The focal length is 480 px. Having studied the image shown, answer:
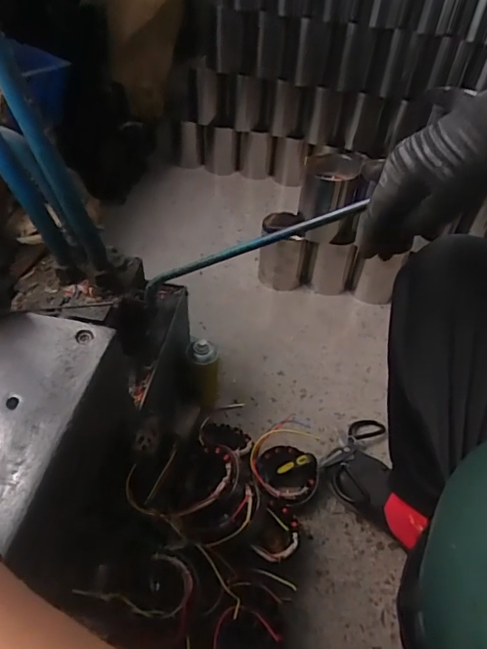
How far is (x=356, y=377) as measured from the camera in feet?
3.501

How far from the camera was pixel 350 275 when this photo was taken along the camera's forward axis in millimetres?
1237

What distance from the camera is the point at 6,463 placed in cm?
41.2

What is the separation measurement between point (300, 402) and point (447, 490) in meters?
0.605

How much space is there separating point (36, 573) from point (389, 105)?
140.1cm

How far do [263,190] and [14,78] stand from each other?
1.186m

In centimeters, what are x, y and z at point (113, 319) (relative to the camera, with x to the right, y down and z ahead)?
(-18.6, -0.5, 68.0)

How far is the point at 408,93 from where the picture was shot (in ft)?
4.426

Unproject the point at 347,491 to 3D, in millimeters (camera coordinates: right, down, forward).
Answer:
(183, 294, 822)

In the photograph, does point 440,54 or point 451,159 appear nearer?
point 451,159

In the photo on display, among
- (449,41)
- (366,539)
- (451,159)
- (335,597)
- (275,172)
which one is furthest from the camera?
(275,172)

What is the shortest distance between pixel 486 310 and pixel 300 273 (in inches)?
28.54

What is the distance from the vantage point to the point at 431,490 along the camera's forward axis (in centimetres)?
67.0

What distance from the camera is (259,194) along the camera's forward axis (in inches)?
62.79

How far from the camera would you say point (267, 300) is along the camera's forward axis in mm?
1226

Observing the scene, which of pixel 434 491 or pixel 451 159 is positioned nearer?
pixel 451 159

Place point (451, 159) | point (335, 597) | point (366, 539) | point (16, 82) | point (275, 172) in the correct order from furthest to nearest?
point (275, 172) → point (366, 539) → point (335, 597) → point (16, 82) → point (451, 159)

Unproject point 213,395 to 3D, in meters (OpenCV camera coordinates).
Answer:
(-0.064, 0.150, 0.990)

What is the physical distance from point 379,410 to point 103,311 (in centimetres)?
62.5

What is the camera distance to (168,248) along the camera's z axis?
1.437 metres

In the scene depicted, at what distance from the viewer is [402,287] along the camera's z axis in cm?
56.1

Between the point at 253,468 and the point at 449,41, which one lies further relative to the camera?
the point at 449,41

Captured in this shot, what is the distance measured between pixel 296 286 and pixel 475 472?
2.900 feet
